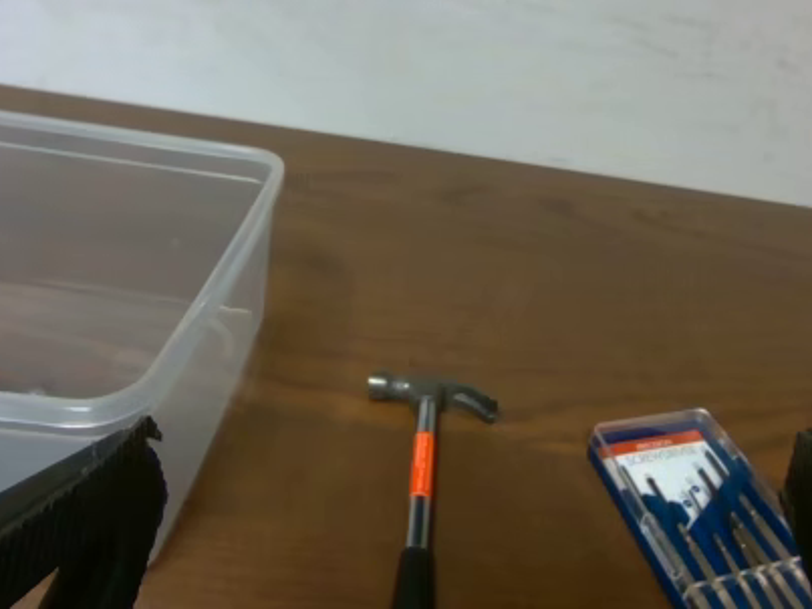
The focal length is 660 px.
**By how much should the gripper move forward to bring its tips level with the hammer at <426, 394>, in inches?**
8.0 inches.

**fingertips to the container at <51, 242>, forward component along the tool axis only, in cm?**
24.7 centimeters.

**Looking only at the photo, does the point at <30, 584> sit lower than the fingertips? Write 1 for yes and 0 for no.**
1.

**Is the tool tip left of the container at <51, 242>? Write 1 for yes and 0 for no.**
0

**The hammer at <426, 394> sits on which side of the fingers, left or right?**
Left.

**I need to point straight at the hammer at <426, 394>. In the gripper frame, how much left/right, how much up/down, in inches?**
0.9 inches left and 5.5 inches down.

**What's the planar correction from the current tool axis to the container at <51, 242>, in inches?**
9.0 inches left and 3.0 inches down.

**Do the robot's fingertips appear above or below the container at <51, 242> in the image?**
Below.

